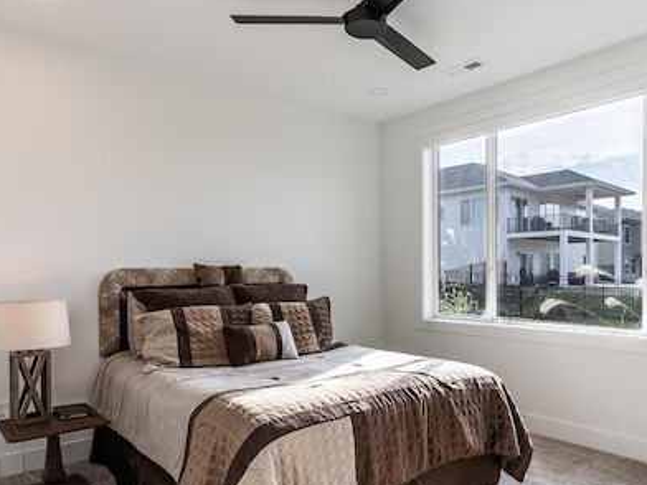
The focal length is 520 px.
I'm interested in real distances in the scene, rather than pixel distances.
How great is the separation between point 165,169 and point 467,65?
2.25m

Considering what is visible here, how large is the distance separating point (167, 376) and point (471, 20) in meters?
2.60

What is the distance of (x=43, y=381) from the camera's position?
2954mm

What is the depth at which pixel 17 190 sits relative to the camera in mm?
3268

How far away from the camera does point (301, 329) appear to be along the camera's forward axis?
138 inches

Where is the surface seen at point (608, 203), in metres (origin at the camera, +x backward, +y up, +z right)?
(-3.48, 0.27, 1.96)

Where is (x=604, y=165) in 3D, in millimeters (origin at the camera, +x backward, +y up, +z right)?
(-3524, 531, 1952)

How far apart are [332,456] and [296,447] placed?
0.58ft

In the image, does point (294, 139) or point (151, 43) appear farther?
point (294, 139)

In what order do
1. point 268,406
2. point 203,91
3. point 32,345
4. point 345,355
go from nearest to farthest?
point 268,406, point 32,345, point 345,355, point 203,91

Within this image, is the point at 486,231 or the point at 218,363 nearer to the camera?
the point at 218,363

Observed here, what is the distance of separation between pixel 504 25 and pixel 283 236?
2.30 meters

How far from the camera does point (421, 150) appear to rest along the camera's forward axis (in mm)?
4740

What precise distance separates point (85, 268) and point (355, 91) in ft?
7.84

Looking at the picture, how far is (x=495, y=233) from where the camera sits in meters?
4.20

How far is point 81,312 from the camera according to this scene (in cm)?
345

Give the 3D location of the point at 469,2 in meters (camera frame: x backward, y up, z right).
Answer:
(-2.84, 1.29, 0.80)

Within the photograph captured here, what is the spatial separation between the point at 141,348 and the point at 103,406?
42cm

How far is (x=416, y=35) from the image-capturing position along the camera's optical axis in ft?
10.7

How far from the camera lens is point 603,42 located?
328 cm

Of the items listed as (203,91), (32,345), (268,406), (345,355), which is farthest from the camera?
(203,91)

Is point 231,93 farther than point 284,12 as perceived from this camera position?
Yes

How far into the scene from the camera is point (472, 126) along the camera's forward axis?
13.9ft
